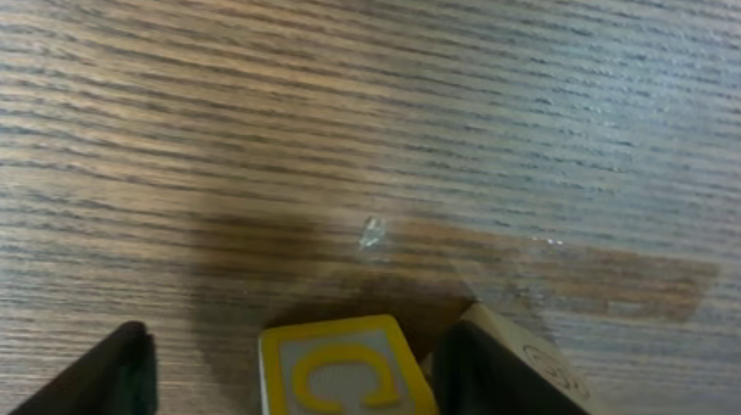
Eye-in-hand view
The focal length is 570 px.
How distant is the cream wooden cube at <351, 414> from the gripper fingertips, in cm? Approximately 1.4 cm.
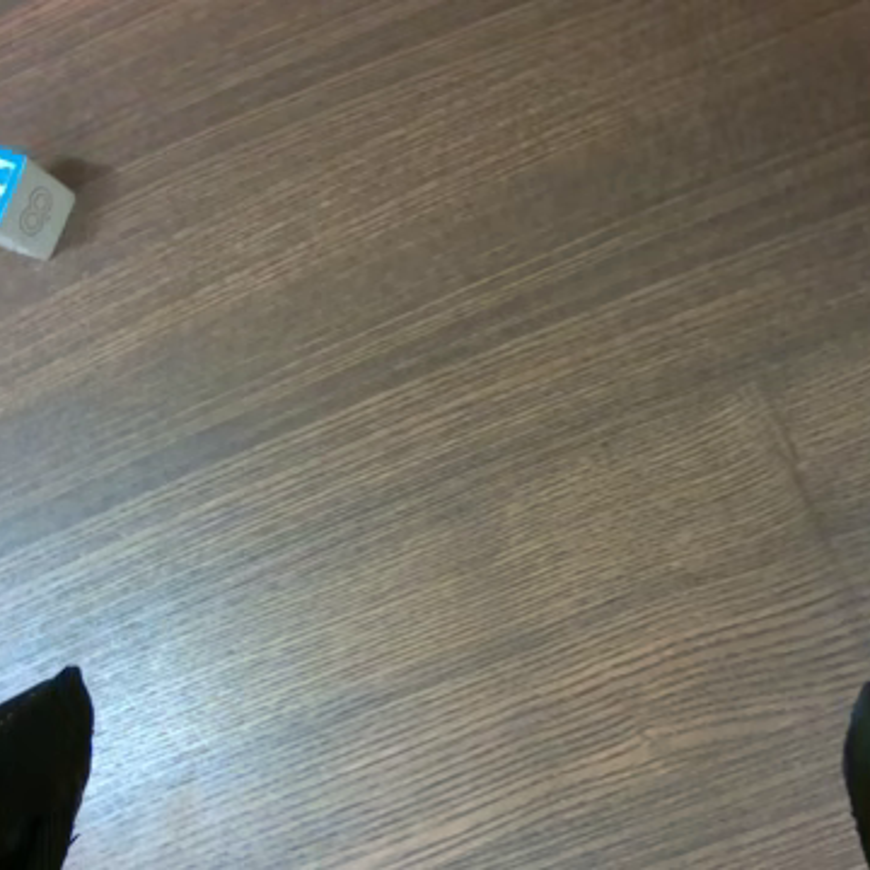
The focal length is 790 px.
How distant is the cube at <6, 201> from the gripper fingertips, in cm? Approximately 28.3 cm.
